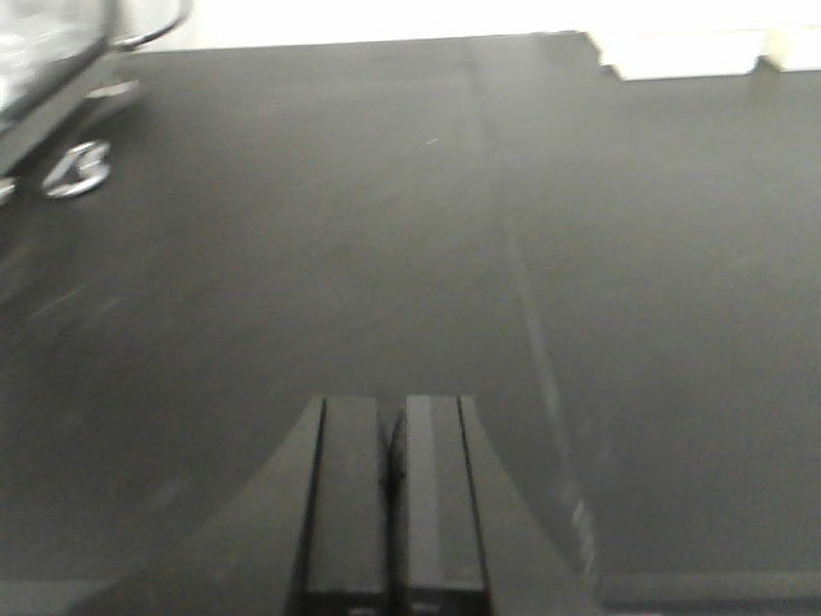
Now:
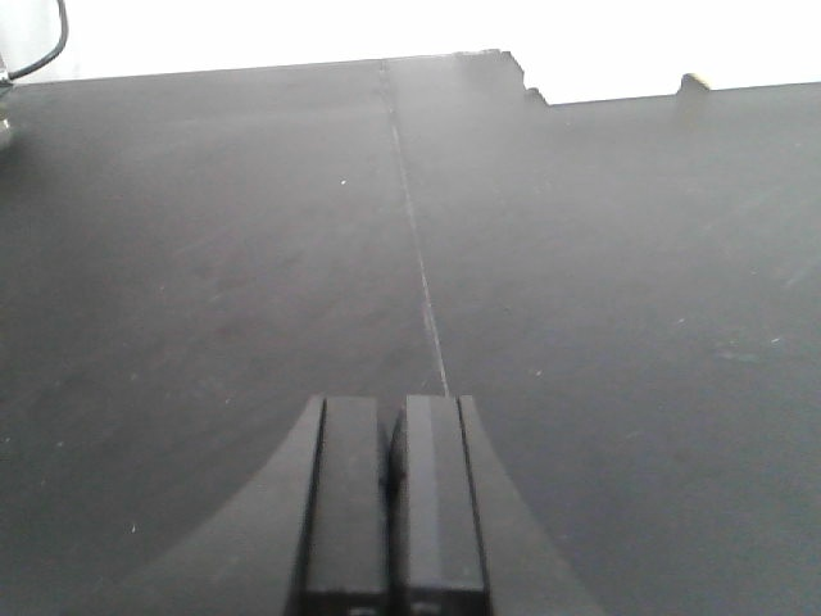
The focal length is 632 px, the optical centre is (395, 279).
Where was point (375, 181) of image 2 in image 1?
[459, 141]
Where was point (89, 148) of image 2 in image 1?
[204, 106]
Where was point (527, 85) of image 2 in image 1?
[603, 62]
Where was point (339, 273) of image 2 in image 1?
[429, 213]
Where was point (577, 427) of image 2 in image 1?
[639, 337]
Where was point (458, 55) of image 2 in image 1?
[537, 35]
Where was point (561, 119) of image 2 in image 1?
[635, 93]
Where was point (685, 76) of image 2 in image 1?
[758, 57]
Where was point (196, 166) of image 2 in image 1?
[299, 124]
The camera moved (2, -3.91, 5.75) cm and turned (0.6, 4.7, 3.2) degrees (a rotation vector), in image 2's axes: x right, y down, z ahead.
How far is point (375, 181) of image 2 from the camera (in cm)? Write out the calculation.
Match in image 1: (459, 141)
Lens distortion: small
Without the rotation = (459, 141) rotated by (-0.6, -4.7, -3.2) degrees = (399, 147)
Parallax in y = 147 − 181 = -34 px
Pixels from centre = 147 − 279 = -132 px
Depth = (focal length × move down − pixels from centre × move ahead) ÷ parallax = (632 × (-3.91) − (-132) × 5.75) ÷ (-34) = (-2471.12 − (-759)) ÷ (-34) = -1712.12 ÷ (-34) = 50.4 cm
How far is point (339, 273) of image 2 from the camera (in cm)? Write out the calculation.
Match in image 1: (429, 213)
Lens distortion: small
Without the rotation = (429, 213) rotated by (-0.6, -4.7, -3.2) degrees = (374, 219)
Parallax in y = 219 − 273 = -54 px
Pixels from centre = 219 − 279 = -60 px
Depth = (focal length × move down − pixels from centre × move ahead) ÷ parallax = (632 × (-3.91) − (-60) × 5.75) ÷ (-54) = (-2471.12 − (-345)) ÷ (-54) = -2126.12 ÷ (-54) = 39.4 cm
